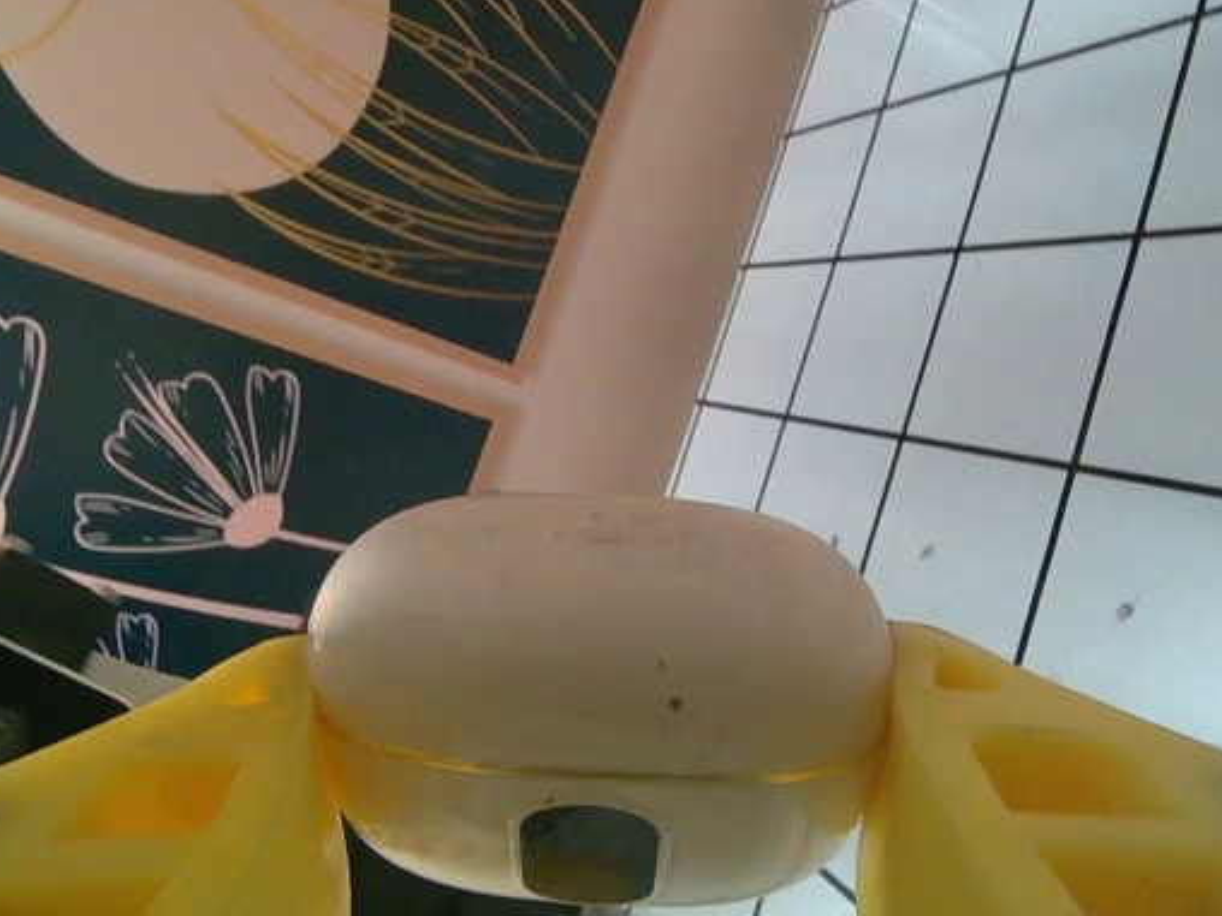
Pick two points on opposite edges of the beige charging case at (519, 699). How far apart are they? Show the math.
True size ~ 4.7 cm
Edge pixels: (318, 699), (886, 699)
Size in the image = 886 - 318 = 568 px
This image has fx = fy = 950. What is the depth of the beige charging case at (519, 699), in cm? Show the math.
Distance from the camera = focal length * true size / size in the image = 950 * 4.7 / 568 = 7.9 cm
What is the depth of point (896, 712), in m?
0.075
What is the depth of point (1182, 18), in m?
0.407
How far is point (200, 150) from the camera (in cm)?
61.6
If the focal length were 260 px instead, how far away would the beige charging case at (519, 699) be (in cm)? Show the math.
Distance from the camera = focal length * true size / size in the image = 260 * 4.7 / 568 = 2.2 cm
